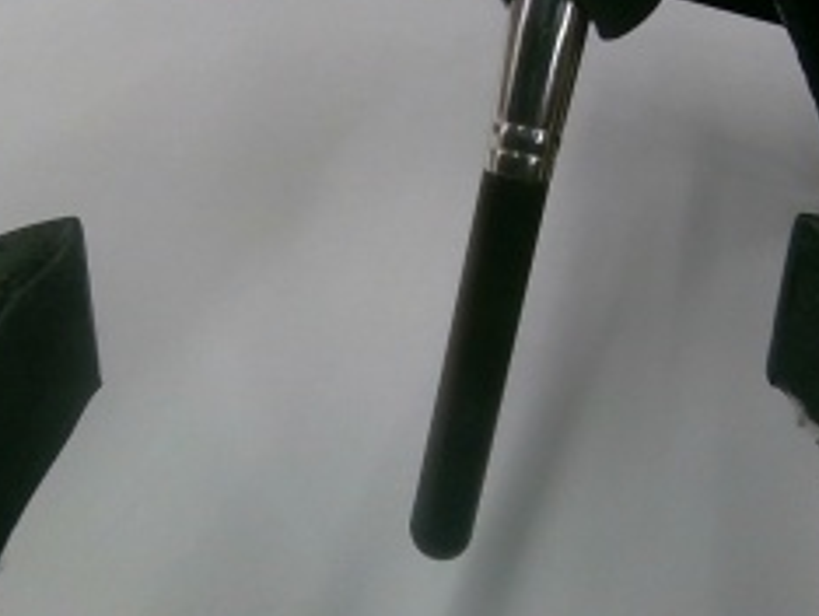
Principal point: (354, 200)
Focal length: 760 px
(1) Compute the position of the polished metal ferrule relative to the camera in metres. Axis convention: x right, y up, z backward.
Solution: [0.032, 0.029, -0.124]
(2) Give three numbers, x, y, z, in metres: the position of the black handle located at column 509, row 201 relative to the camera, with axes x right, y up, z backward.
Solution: [0.026, 0.000, -0.127]
